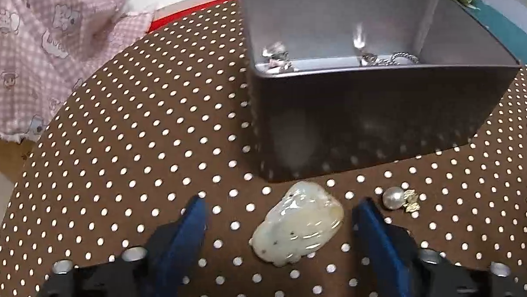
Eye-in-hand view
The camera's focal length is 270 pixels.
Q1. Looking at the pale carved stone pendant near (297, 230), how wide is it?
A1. 0.028 m.

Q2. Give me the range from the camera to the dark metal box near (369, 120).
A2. 0.106 m.

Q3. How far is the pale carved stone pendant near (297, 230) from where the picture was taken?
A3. 0.109 m.

